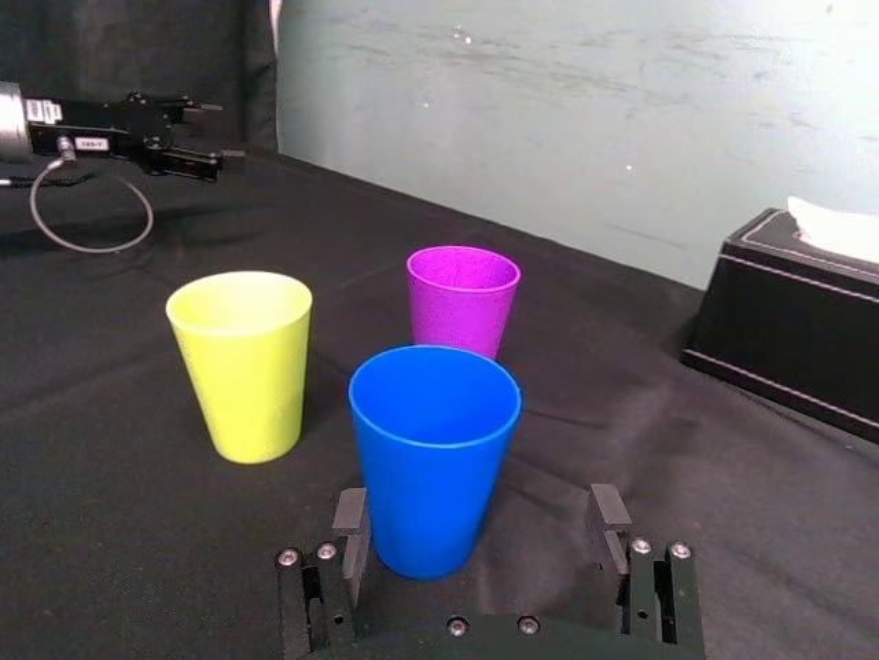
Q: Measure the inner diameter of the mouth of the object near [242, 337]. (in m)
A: about 0.06 m
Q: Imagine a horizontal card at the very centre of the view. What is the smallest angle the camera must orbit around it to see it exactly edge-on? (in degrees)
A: about 29 degrees
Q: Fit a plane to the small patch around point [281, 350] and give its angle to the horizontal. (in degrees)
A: about 82 degrees
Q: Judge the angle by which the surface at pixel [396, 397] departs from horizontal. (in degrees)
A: about 80 degrees
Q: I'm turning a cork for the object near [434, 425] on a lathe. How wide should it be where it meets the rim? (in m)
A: about 0.06 m
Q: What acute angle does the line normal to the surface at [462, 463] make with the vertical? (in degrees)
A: about 82 degrees
